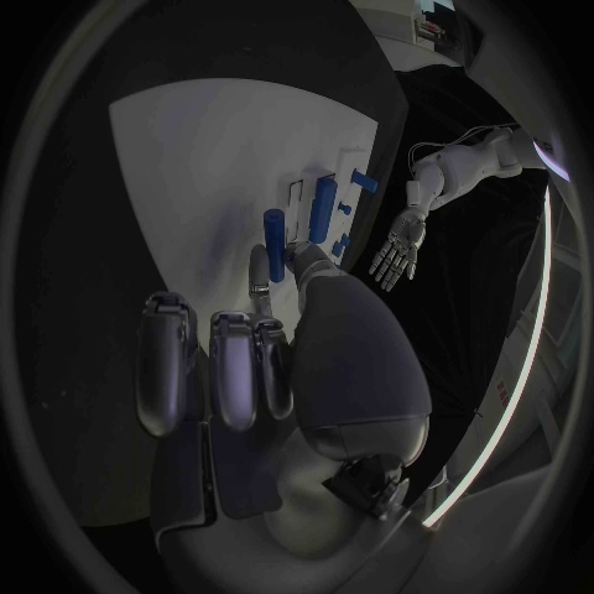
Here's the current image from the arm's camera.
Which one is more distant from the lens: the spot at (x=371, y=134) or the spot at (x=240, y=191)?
the spot at (x=371, y=134)
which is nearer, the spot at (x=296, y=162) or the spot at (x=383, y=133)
the spot at (x=296, y=162)
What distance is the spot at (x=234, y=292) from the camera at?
~157 mm
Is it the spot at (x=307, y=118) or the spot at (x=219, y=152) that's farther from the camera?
the spot at (x=307, y=118)
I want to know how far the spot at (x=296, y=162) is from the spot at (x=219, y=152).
~81 mm
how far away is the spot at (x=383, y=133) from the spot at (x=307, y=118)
~321 mm
